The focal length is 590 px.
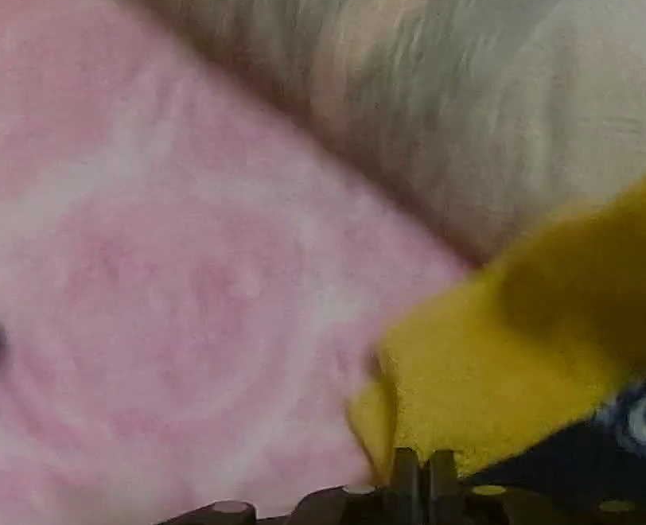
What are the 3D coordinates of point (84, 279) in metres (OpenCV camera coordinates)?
(-0.087, 0.004, 0.206)

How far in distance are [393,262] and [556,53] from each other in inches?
3.78

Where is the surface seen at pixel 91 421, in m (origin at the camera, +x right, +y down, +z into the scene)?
(-0.074, 0.047, 0.173)

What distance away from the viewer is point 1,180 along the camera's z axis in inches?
9.18

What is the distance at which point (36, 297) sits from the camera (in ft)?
0.653

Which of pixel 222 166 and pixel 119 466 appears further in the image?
pixel 222 166

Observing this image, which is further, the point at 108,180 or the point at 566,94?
the point at 108,180

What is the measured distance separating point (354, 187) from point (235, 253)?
0.189 ft

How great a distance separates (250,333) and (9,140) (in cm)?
15.8

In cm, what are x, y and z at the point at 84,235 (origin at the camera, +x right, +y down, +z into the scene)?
(-9.3, -1.3, 21.9)

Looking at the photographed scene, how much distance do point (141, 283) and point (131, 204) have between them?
40mm

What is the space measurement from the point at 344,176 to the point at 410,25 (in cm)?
7.6

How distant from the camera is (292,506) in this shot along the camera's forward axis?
0.163 metres

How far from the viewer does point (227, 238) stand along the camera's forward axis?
0.734 ft

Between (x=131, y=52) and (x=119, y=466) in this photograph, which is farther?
(x=131, y=52)

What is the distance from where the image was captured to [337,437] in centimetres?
17.8

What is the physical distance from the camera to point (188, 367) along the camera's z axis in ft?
0.620

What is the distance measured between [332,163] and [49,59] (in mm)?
177

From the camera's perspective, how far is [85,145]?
0.821 feet

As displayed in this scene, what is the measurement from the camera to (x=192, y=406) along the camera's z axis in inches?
7.09

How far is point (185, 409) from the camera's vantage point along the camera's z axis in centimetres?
17.9
